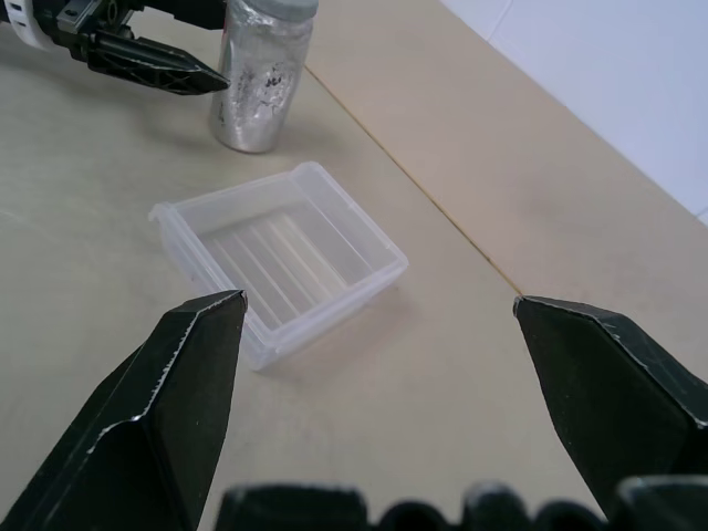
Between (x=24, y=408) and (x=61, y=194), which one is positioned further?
(x=61, y=194)

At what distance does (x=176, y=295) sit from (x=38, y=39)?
18.5 cm

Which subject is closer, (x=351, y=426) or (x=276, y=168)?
(x=351, y=426)

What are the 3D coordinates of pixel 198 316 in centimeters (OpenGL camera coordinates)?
(-2.7, -0.9, -7.7)

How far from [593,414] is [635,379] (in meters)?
0.01

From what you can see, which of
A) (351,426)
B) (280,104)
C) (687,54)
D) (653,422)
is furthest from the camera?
(687,54)

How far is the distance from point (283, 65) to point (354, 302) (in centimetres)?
16.0

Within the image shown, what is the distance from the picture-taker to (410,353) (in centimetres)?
27.0

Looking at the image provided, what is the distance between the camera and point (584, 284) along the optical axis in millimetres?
390

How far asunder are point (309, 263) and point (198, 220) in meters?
0.07

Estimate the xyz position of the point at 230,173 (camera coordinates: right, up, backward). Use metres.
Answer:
(-0.084, 0.064, -0.306)

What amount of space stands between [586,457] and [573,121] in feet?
2.25

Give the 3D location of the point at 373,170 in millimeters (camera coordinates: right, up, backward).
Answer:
(20, 81, -377)

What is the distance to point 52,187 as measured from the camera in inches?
9.59

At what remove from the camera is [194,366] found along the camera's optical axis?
7.1cm

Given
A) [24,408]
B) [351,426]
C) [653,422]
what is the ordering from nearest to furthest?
1. [653,422]
2. [24,408]
3. [351,426]

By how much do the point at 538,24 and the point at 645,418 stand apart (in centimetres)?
72.3

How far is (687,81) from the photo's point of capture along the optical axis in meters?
0.54

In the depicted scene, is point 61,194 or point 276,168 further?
point 276,168

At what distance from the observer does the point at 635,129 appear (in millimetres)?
592

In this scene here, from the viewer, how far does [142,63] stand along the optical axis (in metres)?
0.26

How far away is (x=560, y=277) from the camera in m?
0.38

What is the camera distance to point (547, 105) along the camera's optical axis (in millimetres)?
643
